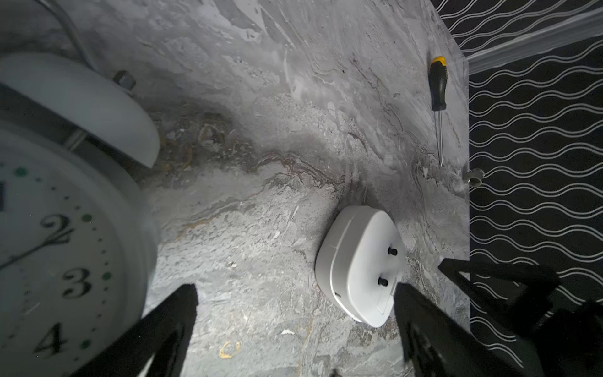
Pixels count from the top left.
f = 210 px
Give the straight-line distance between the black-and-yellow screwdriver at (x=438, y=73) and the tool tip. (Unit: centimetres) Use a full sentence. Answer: From the fingertips, the distance to the black-and-yellow screwdriver at (x=438, y=73) comes to 43.6 centimetres.
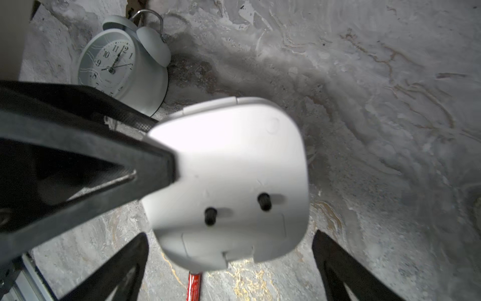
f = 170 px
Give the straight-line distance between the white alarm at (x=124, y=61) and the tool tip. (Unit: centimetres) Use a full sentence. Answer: From the fingertips, the distance to the white alarm at (x=124, y=61) comes to 24.2 centimetres.
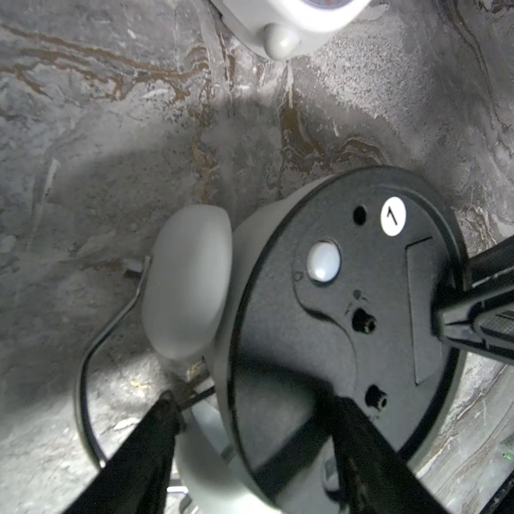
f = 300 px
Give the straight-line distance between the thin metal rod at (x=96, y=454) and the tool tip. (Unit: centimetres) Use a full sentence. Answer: From the fingertips, the distance to the thin metal rod at (x=96, y=454) comes to 6.9 centimetres.
